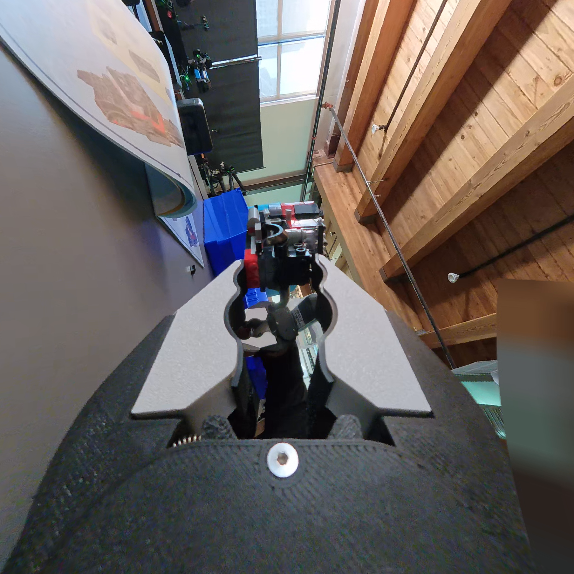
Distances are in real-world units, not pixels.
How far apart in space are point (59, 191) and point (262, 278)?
8.8 cm

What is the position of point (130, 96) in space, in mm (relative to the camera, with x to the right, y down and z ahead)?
(-96, -116, 154)

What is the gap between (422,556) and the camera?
40 mm

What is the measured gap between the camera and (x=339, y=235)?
4.88 m

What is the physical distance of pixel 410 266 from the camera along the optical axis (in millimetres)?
3999

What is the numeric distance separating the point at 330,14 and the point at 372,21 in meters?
0.56

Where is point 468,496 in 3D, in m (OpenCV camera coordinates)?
(0.034, 0.040, 0.049)

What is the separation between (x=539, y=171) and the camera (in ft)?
7.09

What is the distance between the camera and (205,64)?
2.26 m

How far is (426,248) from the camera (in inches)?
132.10

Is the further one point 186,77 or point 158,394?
point 186,77

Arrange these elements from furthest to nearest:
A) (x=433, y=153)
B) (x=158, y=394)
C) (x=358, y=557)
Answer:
(x=433, y=153) → (x=158, y=394) → (x=358, y=557)

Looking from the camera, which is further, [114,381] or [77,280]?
[77,280]

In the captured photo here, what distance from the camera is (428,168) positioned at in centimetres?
327.0

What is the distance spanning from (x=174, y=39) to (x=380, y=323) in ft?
9.09

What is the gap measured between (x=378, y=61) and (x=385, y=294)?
10.686 ft

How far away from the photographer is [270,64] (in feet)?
12.03

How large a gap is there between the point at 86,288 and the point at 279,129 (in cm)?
522.5

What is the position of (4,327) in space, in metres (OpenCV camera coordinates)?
(-0.070, 0.010, 0.062)

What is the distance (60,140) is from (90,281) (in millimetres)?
61

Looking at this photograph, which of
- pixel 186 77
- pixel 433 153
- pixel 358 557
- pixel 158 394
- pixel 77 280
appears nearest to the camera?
pixel 358 557

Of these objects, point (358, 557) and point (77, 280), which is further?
point (77, 280)

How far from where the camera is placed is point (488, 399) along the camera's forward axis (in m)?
1.98
